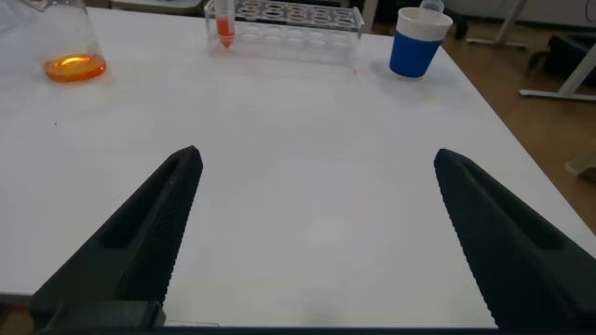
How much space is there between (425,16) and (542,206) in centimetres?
29.5

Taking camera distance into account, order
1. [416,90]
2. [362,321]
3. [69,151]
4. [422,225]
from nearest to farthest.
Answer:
[362,321], [422,225], [69,151], [416,90]

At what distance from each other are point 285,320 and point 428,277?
123mm

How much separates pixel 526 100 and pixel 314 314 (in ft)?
8.021

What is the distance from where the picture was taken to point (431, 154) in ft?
1.184

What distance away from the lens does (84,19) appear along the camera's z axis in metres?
0.380

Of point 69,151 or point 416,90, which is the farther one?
point 416,90

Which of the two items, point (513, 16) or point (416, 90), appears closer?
point (416, 90)

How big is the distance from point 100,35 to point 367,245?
56.3 cm

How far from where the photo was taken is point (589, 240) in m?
0.288

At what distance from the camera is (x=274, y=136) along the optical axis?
14.22 inches

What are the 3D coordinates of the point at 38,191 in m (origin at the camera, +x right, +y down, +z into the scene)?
(-0.237, 0.019, 0.275)

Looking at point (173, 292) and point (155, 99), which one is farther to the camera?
point (155, 99)

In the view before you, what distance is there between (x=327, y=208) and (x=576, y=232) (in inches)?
9.75

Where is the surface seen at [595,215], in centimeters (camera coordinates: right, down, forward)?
(130.2, 19.4, 130.0)

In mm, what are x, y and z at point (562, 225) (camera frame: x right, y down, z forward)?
(268, 55, 300)

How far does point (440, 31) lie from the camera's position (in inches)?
16.70

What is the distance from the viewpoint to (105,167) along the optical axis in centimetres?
30.4

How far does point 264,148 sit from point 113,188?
0.510 ft

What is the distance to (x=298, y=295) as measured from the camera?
229mm

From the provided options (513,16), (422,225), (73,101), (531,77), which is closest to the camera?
(422,225)

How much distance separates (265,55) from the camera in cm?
50.2

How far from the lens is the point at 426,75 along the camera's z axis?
0.508m
